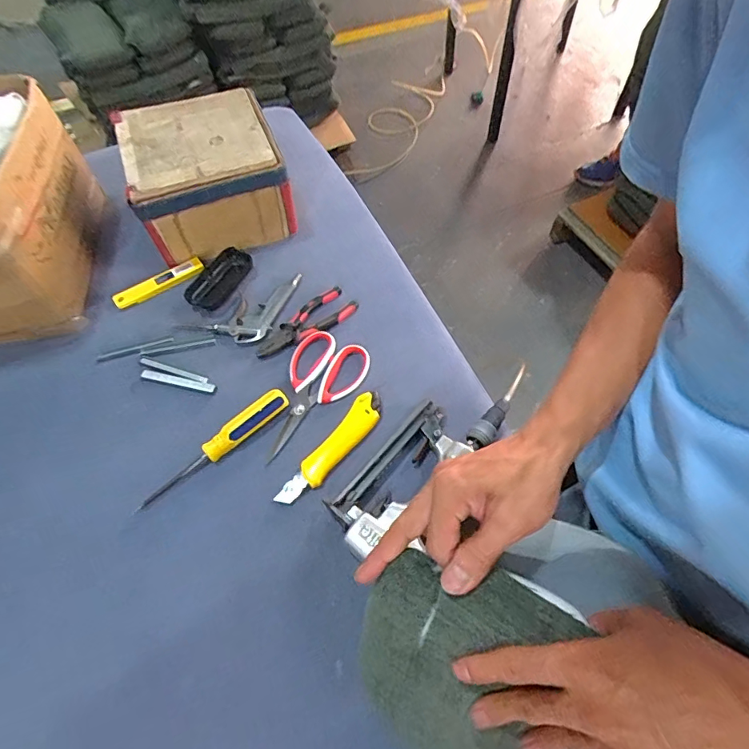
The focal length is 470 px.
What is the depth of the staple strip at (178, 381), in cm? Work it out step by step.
Edges: (140, 374), (215, 389)
True size across the view ≈ 10.1 cm
Size in the image = √((215 - 140)² + (389 - 374)²) = 76 px
Distance from the camera = focal length × true size / size in the image = 470 × 10.1 / 76 = 62.5 cm
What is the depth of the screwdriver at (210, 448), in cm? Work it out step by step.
Edges: (139, 508), (285, 393)
True size across the view ≈ 22.1 cm
Size in the image = √((285 - 139)² + (508 - 393)²) = 186 px
Distance from the camera = focal length × true size / size in the image = 470 × 22.1 / 186 = 55.8 cm
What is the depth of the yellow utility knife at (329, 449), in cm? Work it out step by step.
Edges: (378, 397), (286, 505)
True size across the view ≈ 16.9 cm
Size in the image = √((378 - 286)² + (505 - 397)²) = 142 px
Distance from the camera = focal length × true size / size in the image = 470 × 16.9 / 142 = 55.9 cm
